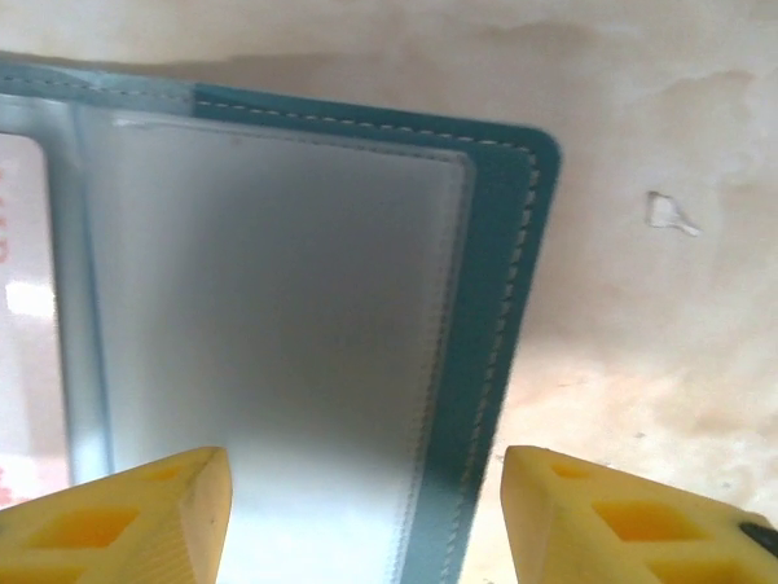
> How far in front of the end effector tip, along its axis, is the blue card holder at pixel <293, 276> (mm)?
Roughly 19 millimeters
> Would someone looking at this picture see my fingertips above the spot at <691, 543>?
Yes
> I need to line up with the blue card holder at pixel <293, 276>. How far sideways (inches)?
Left: 0.5 inches
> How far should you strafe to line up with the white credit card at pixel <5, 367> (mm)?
Left: 66 millimeters
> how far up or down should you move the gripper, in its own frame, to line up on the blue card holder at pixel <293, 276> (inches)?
Up: 1.2 inches
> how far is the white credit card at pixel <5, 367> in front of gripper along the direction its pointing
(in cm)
Roughly 0.7 centimeters
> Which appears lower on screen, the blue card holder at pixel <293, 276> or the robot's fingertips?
The robot's fingertips
